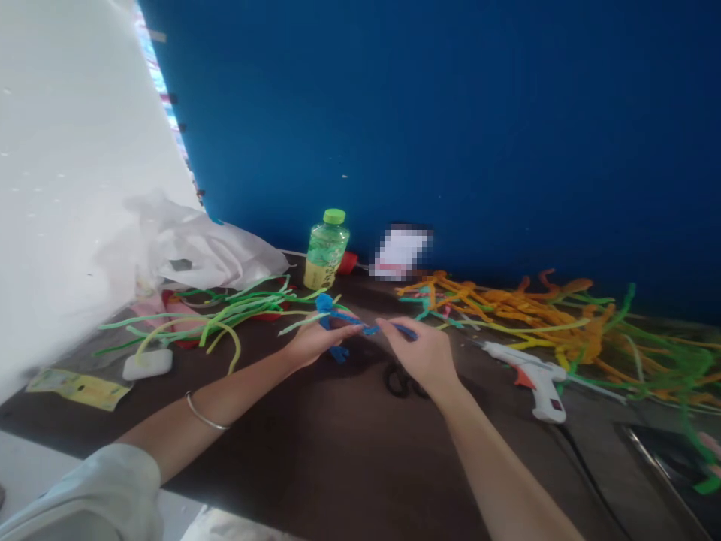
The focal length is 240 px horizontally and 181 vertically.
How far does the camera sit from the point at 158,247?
11.15 inches

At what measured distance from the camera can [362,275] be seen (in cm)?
53.8

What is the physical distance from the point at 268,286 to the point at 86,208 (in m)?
0.301

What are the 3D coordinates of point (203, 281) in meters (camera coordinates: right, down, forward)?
(-0.246, 0.024, 0.333)

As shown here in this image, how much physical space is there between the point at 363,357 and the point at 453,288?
0.259 m

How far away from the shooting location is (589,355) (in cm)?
45.7

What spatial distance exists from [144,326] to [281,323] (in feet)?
0.732

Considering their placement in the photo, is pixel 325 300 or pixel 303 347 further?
pixel 325 300

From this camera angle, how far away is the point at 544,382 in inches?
16.07

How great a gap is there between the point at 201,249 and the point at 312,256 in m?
0.184

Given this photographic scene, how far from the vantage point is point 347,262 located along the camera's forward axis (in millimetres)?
492

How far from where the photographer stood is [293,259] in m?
0.521

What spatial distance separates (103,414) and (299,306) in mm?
313

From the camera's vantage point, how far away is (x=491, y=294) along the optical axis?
1.726 feet

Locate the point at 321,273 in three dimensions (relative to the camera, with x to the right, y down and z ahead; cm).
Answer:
(-7.0, 0.6, 41.9)

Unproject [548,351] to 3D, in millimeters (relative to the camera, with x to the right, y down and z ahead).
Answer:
(305, 181, 490)

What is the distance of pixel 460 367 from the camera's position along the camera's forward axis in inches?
16.17

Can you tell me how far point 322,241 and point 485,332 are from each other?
0.360 meters

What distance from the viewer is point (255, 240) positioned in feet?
1.375
